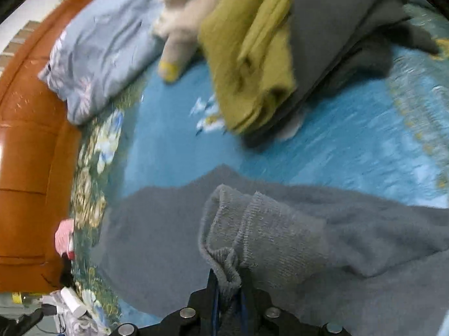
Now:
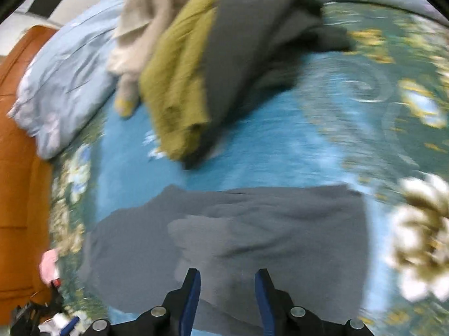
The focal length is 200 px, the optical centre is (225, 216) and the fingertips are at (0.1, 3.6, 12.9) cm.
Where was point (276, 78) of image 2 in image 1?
[368, 62]
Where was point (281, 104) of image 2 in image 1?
[372, 94]
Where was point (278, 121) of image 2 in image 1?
[368, 112]
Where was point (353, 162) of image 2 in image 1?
[446, 181]
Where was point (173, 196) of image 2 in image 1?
[225, 180]
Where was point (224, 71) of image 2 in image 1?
[317, 32]
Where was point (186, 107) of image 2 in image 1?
[266, 64]
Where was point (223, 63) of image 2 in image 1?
[316, 23]
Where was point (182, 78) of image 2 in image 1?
[264, 26]
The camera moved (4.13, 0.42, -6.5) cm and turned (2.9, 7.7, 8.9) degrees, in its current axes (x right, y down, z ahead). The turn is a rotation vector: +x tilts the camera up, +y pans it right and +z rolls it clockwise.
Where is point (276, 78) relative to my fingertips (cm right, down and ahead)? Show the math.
Same point in image 1: (368, 62)
Lens distortion: too large to triangulate
Estimated depth ~ 21.8 cm
Right of the camera ~ 6.9 cm
Down from the camera ~ -18.9 cm
Offset = (right, down, depth) - fingertips = (6.9, -18.9, 21.8) - (0.1, 3.6, 12.9) = (6.8, -22.5, 8.9) cm
Between the fingers? no
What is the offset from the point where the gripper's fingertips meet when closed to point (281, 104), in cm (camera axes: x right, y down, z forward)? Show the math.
Same point in image 1: (372, 94)
Lens distortion: too large to triangulate
Estimated depth ~ 22.5 cm
Right of the camera ~ 7.3 cm
Down from the camera ~ -14.7 cm
Offset = (right, down, depth) - fingertips = (7.3, -14.7, 22.5) - (0.1, 3.6, 12.9) = (7.2, -18.3, 9.6) cm
Between the fingers? no
